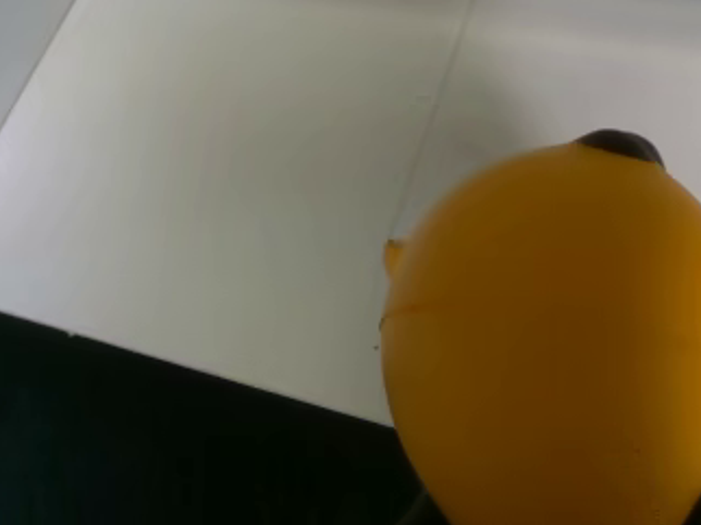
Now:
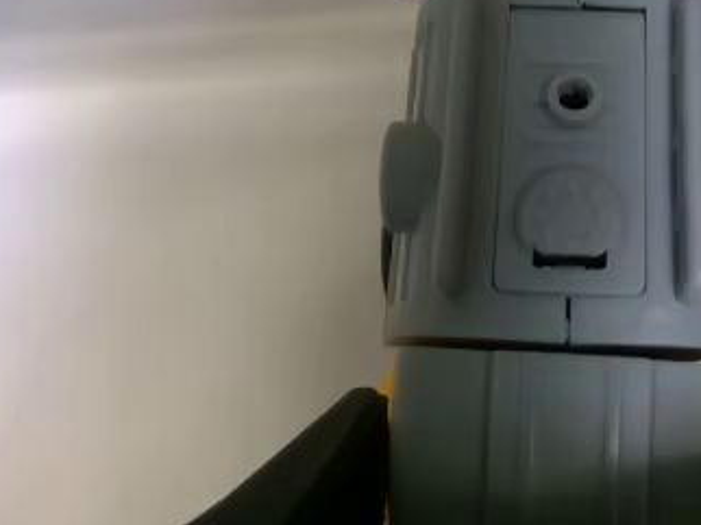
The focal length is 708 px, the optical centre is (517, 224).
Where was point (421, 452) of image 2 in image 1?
moved
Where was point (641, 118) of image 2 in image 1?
out of view
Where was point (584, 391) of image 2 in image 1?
out of view
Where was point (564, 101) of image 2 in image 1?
out of view
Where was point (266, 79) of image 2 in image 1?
out of view
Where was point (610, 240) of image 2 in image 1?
out of view
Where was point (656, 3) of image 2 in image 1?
out of view
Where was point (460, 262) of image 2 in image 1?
out of view
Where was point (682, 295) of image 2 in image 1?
out of view
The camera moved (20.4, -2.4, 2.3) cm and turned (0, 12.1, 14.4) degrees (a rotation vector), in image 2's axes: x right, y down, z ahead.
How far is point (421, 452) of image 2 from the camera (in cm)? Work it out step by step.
Match in image 1: it moved, so can't triangulate
Depth by eye ≈ 8.1 cm
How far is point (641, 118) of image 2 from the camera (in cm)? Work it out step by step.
Match in image 1: out of view, so can't triangulate
Depth by eye ≈ 8.7 cm
